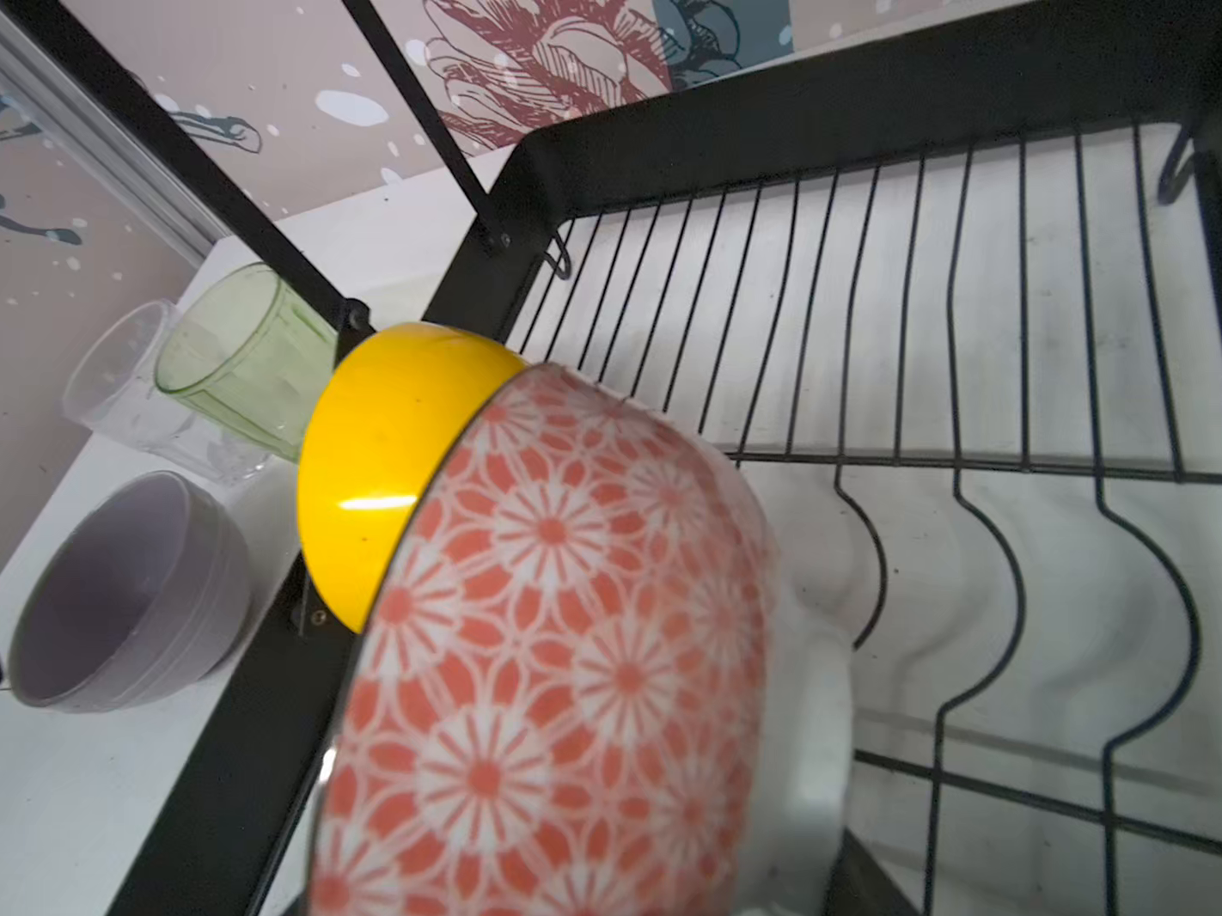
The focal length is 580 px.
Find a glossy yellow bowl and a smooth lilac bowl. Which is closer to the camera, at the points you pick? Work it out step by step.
Glossy yellow bowl: pixel (384, 465), depth ≈ 16.6 cm
Smooth lilac bowl: pixel (126, 598), depth ≈ 32.6 cm
Compare the depths: 16.6 < 32.6
Answer: glossy yellow bowl
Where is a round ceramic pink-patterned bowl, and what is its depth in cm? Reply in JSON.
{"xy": [553, 668], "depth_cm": 6.4}
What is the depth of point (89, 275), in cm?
58.1
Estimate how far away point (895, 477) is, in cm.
20.5
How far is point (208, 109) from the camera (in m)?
0.54
